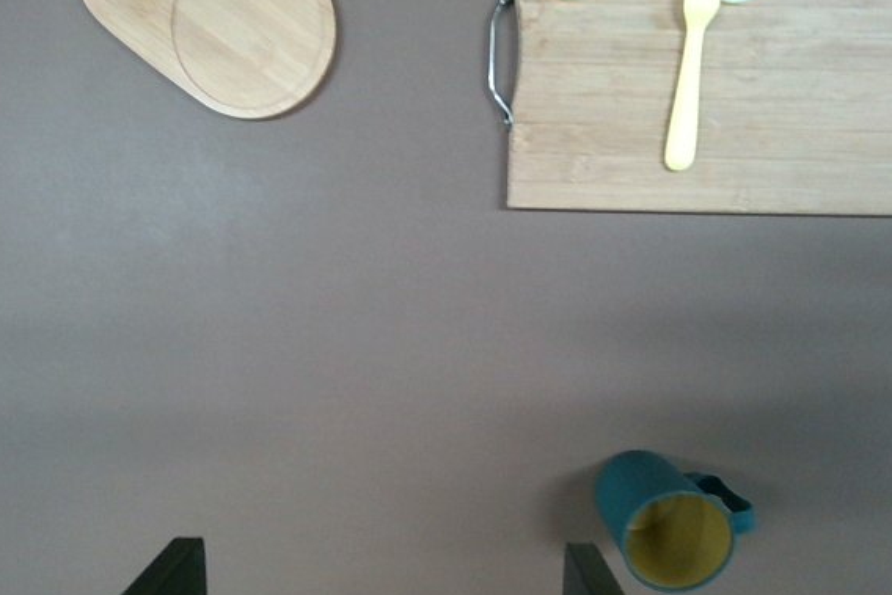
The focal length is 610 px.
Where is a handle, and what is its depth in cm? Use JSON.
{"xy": [682, 134], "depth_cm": 46.7}
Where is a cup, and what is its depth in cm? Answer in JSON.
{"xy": [676, 523], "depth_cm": 52.0}
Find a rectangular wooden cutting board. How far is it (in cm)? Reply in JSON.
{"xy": [812, 91], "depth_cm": 46.8}
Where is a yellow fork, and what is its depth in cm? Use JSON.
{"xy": [696, 18], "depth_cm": 45.1}
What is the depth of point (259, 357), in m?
0.525
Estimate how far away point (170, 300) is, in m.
0.518
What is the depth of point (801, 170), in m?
0.478
